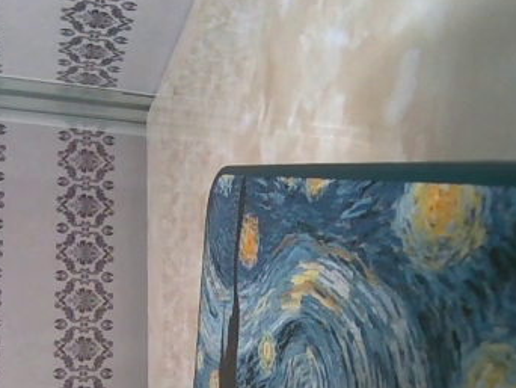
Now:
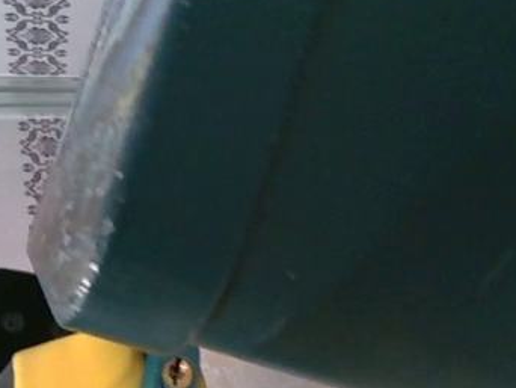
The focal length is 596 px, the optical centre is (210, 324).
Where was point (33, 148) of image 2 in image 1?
[71, 161]
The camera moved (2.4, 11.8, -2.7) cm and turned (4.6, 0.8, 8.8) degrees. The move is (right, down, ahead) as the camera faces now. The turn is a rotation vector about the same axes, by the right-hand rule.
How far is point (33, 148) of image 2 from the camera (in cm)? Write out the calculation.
Same point in image 1: (71, 161)
Lens distortion: small
Corrected for the turn = (71, 161) rotated by (-4.6, -0.8, -8.8) degrees = (45, 234)
Parallax in y = 234 - 148 = 86 px
Pixels from centre = 234 - 324 = -90 px
Depth = (focal length * move down - pixels from centre * move ahead) / parallax = (596 * 11.8 - (-90) * (-2.7)) / 86 = (7032.8 - 243) / 86 = 6789.8 / 86 = 79.0 cm
